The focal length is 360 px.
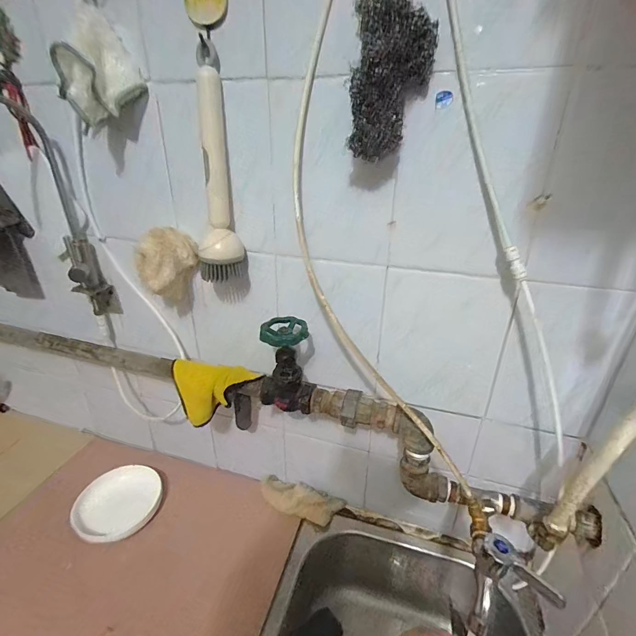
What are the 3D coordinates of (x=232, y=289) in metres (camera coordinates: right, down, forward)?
(-0.126, -0.041, 0.532)

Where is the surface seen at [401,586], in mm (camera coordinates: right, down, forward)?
(157, 505, 681)

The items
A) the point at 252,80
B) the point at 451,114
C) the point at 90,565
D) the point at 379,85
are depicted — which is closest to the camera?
the point at 379,85

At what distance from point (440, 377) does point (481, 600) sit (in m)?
0.24

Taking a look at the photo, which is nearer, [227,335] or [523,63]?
[523,63]

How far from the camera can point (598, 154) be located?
34.5 centimetres

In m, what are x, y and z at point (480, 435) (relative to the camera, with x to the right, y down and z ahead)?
(0.232, 0.168, 0.518)

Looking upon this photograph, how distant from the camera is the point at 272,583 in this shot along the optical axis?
0.56 metres

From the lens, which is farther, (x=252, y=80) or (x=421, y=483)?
(x=421, y=483)

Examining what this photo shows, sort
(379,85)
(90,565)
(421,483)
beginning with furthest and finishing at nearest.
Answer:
(90,565), (421,483), (379,85)

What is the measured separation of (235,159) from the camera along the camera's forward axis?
454 mm

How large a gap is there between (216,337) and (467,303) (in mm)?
390

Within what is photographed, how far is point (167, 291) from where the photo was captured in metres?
0.50

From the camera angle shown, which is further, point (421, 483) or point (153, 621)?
point (153, 621)

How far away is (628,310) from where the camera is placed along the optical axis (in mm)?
388

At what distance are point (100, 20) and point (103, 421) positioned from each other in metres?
0.76

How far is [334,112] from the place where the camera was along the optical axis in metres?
0.40

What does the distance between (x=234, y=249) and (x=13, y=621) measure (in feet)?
2.02

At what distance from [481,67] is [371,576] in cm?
79.7

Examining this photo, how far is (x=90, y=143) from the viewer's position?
508mm

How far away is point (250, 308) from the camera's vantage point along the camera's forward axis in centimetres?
55.2

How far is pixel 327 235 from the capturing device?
455 millimetres

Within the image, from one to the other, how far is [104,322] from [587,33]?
74.0 cm
